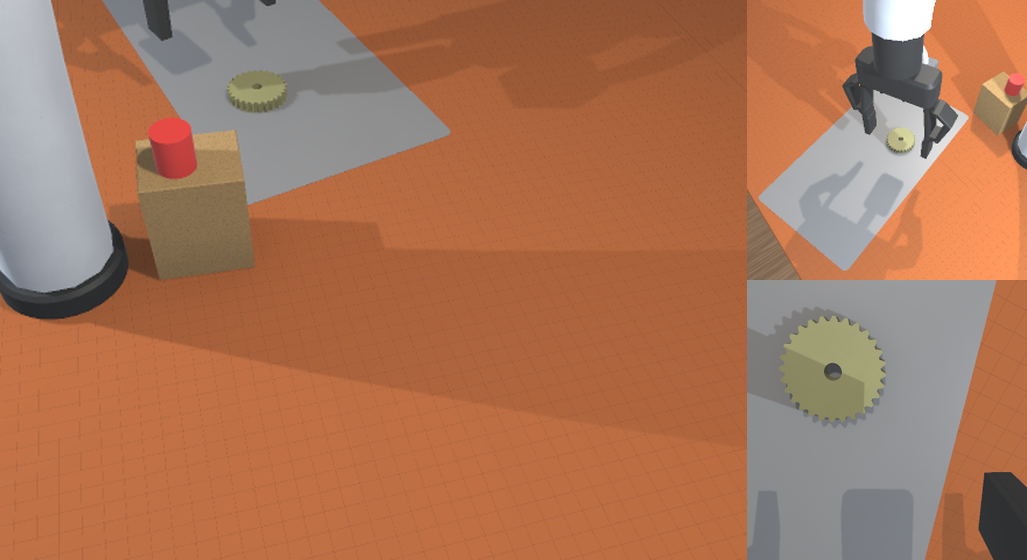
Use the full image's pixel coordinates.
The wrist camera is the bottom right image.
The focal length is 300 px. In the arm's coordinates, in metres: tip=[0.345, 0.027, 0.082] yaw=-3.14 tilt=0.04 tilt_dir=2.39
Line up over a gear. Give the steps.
Gear: at (816, 377)
Where the gripper would land: (860, 438)
Gap right in the image ≈ -0.021 m
Gap up in the image ≈ 0.037 m
Image right, in the arm's axes = (cos(yaw), sin(yaw)) = (cos(-3.14), sin(-3.14)) = (-1.000, -0.002)
Image up, in the arm's axes = (-sin(yaw), cos(yaw)) = (0.002, -1.000)
Move = gap right × image right + gap up × image up = -0.021 × (-1.000, -0.002) + 0.037 × (0.002, -1.000) = (0.021, -0.037) m
New position = tip + move = (0.345, 0.027) + (0.021, -0.037) = (0.366, -0.010) m
Length of the move = √(0.021² + (-0.037)²) = 0.043 m
Lined up to begin with (within 0.02 m)? 0.043 ≥ 0.02, so no
